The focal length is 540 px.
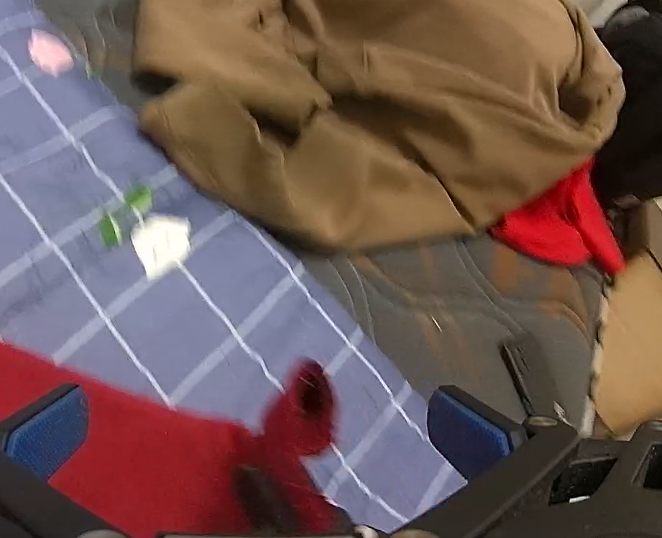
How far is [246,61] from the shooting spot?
50.2 cm

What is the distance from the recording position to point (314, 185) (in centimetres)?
49.9

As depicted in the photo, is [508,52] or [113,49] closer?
[113,49]

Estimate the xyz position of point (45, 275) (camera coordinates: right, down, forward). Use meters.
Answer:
(-0.181, 0.004, 0.306)

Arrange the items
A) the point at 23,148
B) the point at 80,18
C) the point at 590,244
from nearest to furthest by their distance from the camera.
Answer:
the point at 23,148, the point at 80,18, the point at 590,244

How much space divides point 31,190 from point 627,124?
875mm

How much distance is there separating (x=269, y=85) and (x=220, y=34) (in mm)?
103

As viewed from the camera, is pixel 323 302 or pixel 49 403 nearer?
pixel 49 403

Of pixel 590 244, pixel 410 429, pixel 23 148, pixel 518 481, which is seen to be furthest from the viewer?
pixel 590 244

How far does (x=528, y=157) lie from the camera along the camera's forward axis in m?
0.60

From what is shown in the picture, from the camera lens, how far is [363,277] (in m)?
0.50

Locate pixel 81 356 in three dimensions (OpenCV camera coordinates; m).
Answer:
(-0.149, 0.054, 0.295)

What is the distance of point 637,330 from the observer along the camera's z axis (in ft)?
3.40

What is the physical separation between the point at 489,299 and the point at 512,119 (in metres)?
0.20

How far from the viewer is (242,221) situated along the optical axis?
40.6 cm

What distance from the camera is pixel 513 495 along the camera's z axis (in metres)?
0.07

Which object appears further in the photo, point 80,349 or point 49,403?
point 80,349

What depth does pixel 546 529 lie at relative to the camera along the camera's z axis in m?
0.06

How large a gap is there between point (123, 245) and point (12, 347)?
0.354 ft

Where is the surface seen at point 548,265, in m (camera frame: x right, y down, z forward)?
(0.305, -0.004, 0.703)

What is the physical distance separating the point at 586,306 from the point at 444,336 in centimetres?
32.1

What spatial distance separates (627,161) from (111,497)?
91.6 cm

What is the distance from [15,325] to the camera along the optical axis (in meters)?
0.28
